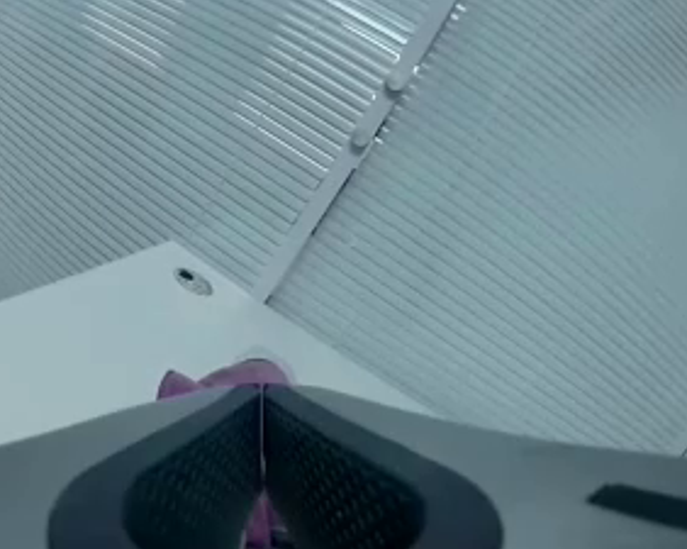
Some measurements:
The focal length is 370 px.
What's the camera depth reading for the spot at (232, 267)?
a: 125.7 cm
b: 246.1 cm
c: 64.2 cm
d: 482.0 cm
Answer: c
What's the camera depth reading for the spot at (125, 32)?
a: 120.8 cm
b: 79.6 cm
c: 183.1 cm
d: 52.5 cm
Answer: d
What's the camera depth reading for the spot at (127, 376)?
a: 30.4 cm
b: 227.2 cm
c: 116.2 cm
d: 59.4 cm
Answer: a
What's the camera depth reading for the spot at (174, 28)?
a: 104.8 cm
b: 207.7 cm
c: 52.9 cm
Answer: c
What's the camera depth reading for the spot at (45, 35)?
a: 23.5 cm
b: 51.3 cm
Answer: b
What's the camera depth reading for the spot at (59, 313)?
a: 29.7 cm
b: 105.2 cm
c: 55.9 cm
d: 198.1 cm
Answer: a
